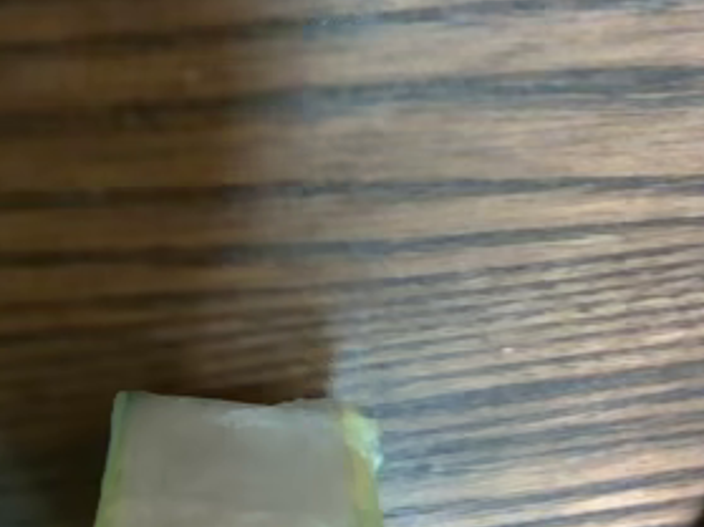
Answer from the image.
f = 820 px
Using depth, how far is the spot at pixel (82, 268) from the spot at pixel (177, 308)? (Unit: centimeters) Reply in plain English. Straight line: 1.1 centimetres.
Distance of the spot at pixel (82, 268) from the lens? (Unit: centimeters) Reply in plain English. I'd estimate 7.8 centimetres.
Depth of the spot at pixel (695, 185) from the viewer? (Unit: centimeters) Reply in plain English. Roughly 9.5 centimetres from the viewpoint.
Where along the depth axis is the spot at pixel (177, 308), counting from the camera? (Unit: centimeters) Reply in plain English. Roughly 8.3 centimetres from the viewpoint.
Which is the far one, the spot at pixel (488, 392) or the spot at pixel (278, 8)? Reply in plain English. My answer is the spot at pixel (488, 392).
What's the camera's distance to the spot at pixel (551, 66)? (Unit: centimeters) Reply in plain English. Roughly 8.6 centimetres.
